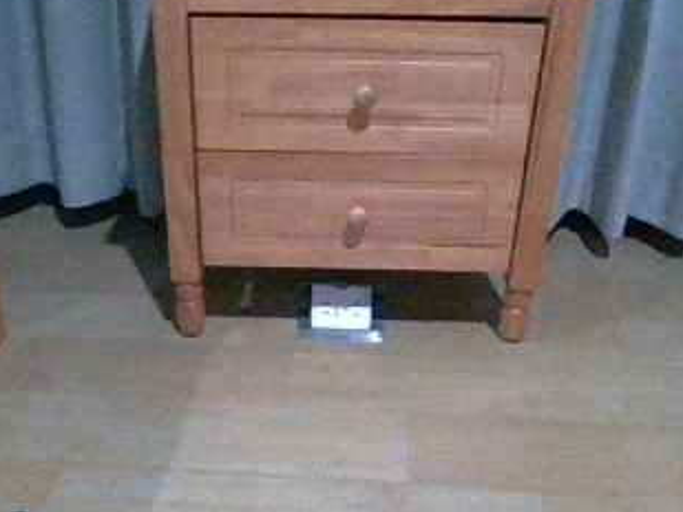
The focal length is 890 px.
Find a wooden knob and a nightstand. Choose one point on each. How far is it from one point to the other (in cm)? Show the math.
Wooden knob: at (359, 217), depth ≈ 99.2 cm
Nightstand: at (368, 62), depth ≈ 91.0 cm
Gap in the image plane ≈ 14.7 cm
Depth gap = 99.2 − 91.0 = 8.2 cm
Total distance = √(gap in the image plane² + depth gap²) = √(14.7² + 8.2²) = 16.8 cm
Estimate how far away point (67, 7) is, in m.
1.15
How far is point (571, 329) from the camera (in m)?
1.18
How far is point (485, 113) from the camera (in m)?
0.93
